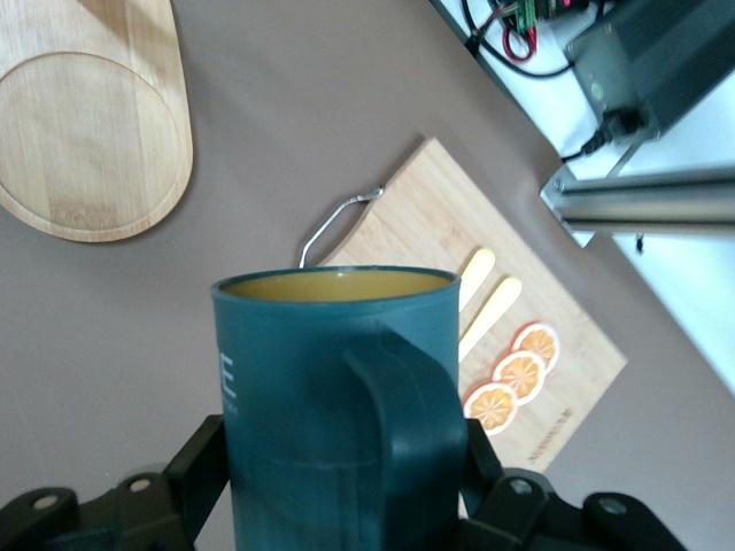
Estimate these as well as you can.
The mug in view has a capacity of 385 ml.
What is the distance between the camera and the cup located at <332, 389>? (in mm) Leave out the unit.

103

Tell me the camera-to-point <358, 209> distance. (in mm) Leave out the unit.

382

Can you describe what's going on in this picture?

A dark teal mug with a yellow inside is held up close to the camera between black gripper jaws. Behind it, on a grey-brown surface, are a wooden board with a metal handle, orange slices and two pale yellow utensil handles, plus another wooden board or tray at the upper left. Cables, a dark box and a metal bar sit on a white surface at the upper right.

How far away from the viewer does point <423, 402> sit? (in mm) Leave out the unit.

95

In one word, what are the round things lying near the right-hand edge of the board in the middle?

Oranges

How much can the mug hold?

The mug can hold 385 ml.

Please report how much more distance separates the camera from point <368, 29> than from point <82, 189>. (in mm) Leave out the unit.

58

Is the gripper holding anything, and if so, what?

A dark teal mug

